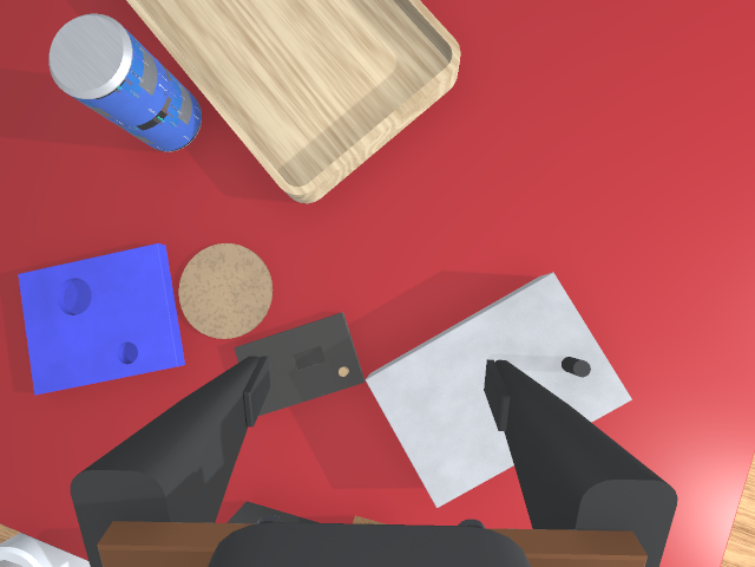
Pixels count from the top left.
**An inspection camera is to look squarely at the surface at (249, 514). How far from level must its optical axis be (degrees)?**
0°

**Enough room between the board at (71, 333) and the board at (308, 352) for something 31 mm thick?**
yes

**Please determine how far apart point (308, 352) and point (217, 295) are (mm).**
104 mm

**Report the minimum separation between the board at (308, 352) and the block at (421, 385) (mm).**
7 mm

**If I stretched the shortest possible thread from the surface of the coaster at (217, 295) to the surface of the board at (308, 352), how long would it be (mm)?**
9 mm

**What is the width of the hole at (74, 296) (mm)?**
36 mm

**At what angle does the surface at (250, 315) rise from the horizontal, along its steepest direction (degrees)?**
0°

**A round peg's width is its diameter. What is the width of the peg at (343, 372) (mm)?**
8 mm

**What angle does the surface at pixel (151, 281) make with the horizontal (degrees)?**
0°

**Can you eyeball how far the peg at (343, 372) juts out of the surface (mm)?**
8 mm

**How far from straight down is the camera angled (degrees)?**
6°

